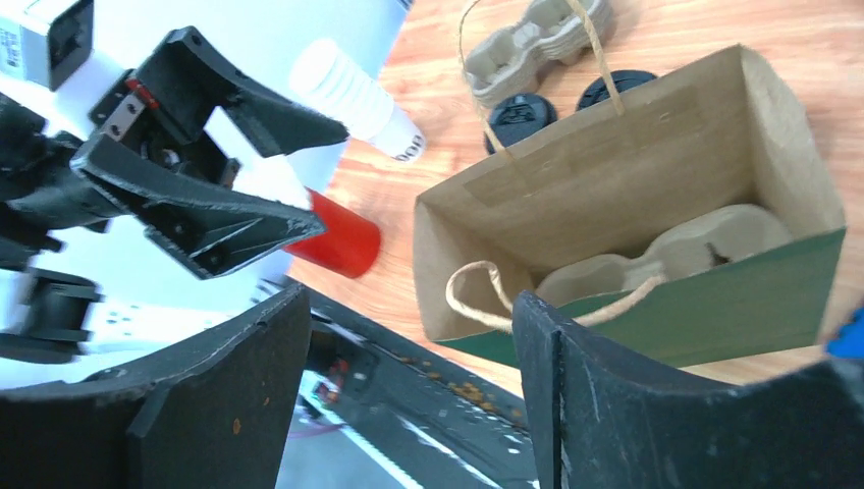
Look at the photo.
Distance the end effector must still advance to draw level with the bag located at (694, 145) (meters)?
0.150 m from the fingertips.
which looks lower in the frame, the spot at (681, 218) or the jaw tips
The jaw tips are lower in the frame.
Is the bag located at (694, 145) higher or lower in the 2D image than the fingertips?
In the 2D image, the bag located at (694, 145) appears higher than the fingertips.
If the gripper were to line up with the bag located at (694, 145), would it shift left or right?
Right!
